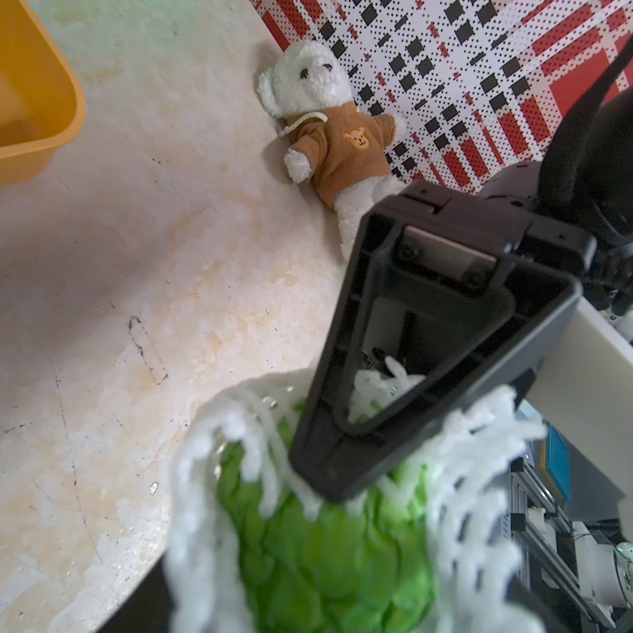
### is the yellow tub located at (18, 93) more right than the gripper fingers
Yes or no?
no

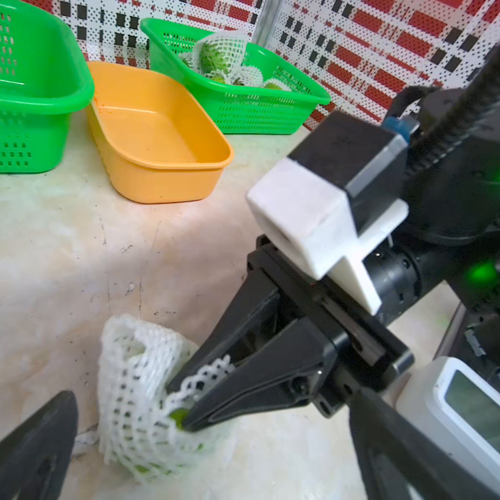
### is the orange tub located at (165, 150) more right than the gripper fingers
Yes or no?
no

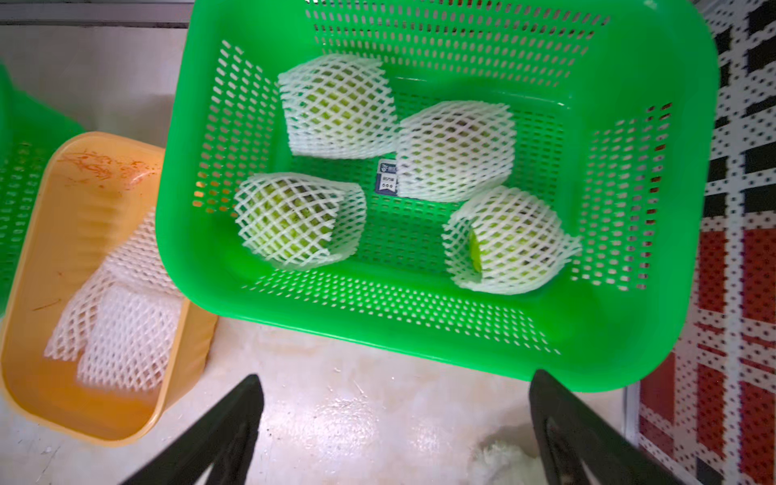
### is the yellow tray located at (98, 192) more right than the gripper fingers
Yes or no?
no

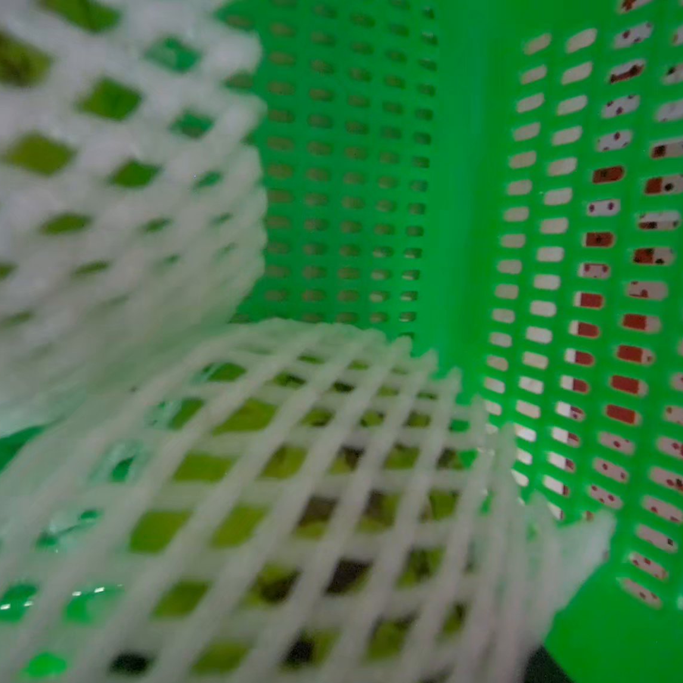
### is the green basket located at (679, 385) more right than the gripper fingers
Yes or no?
yes

